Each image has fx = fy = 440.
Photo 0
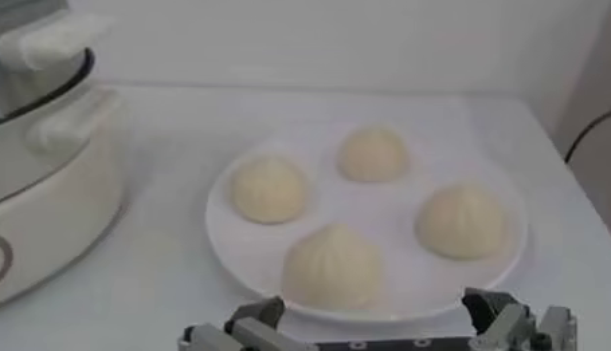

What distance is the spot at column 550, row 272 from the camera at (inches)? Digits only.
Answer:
15.7
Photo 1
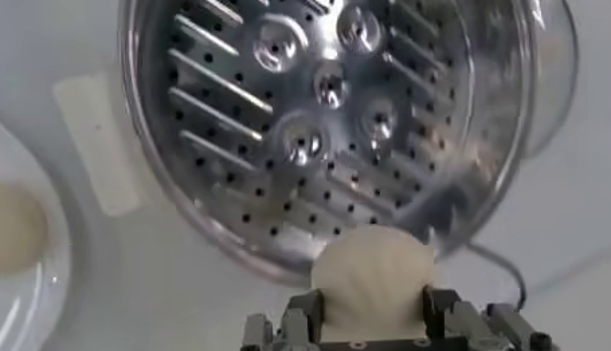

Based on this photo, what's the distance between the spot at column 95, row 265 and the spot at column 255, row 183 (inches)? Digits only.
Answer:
8.6
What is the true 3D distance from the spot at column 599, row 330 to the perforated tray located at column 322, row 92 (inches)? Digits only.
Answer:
17.6
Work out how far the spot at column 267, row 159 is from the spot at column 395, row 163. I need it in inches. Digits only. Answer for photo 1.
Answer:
4.4
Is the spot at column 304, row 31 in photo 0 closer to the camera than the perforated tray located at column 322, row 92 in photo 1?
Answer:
No
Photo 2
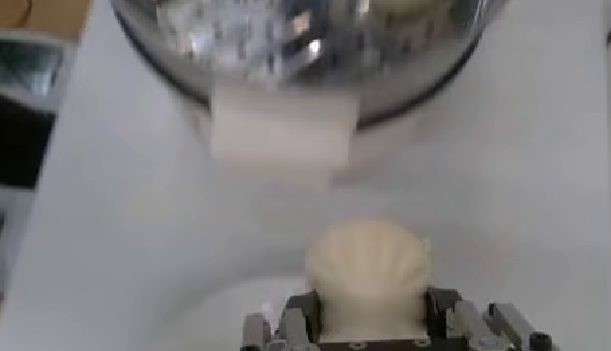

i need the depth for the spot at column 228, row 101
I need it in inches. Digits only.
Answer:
10.6
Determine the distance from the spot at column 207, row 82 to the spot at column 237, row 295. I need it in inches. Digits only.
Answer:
8.3
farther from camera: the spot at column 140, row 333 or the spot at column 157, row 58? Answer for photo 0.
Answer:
spot at column 157, row 58
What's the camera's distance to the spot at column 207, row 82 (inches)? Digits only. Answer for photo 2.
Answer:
11.0
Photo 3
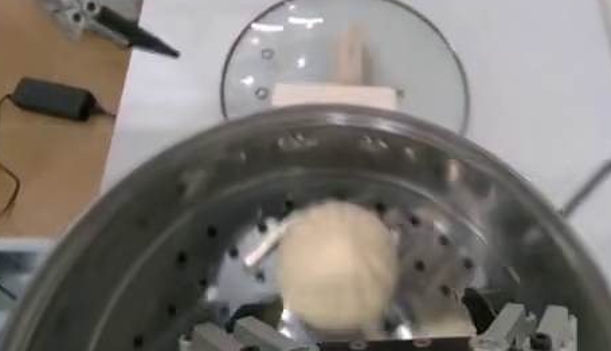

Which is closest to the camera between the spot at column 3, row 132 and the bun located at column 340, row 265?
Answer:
bun located at column 340, row 265
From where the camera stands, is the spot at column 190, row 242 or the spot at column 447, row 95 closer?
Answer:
spot at column 190, row 242
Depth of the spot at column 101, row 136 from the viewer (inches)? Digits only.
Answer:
55.5
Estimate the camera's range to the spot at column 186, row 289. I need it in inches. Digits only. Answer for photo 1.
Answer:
19.5
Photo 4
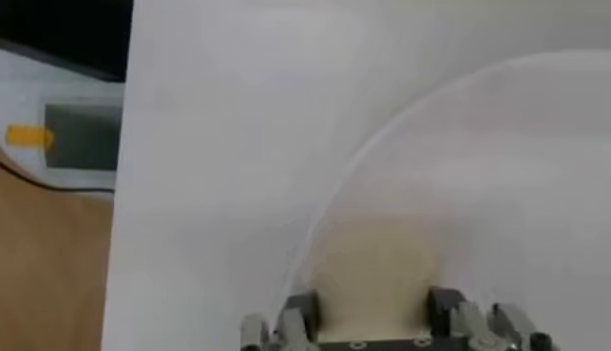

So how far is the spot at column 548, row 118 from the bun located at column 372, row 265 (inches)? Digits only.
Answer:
4.9
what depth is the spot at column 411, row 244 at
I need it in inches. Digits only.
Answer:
9.1
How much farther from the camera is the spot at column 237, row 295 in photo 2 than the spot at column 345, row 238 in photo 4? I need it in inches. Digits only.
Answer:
6.9
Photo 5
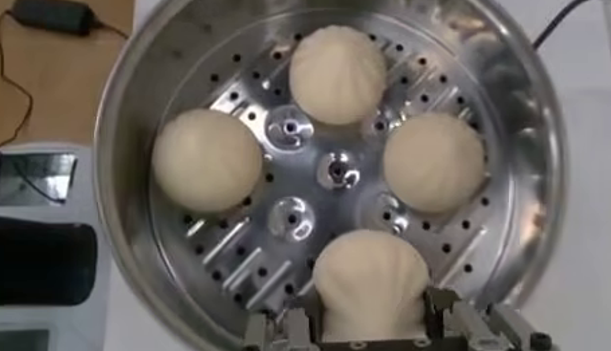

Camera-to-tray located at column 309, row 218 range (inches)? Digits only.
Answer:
13.3
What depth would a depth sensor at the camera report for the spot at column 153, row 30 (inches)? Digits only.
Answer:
11.9
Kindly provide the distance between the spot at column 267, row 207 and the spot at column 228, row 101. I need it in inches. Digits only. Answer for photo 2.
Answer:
7.8
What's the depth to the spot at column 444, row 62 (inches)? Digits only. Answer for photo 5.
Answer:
13.4
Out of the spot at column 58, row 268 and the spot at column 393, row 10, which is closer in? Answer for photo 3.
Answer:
spot at column 58, row 268
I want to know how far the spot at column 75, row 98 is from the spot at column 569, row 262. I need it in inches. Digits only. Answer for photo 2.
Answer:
21.5
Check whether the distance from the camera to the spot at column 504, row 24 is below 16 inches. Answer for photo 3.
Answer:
No
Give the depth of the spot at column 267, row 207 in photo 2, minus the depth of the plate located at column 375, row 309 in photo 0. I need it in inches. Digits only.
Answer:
3.8
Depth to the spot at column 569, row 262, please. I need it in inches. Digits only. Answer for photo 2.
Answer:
17.7
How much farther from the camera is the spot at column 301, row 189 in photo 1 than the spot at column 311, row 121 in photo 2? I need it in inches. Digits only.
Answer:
3.7
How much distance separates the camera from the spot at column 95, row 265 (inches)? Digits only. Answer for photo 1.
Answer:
18.1
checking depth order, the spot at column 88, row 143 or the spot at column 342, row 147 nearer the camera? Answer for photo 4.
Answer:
spot at column 342, row 147
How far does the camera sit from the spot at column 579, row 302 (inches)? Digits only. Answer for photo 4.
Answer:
8.7
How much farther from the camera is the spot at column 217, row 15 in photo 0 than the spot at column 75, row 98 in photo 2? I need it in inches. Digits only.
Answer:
8.9
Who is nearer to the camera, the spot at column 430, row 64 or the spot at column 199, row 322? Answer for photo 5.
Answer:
spot at column 199, row 322
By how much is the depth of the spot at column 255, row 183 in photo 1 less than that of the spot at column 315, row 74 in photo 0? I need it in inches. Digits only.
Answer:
14.8
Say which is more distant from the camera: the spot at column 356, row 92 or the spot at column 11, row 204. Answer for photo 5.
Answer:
spot at column 11, row 204
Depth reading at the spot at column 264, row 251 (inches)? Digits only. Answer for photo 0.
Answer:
16.3
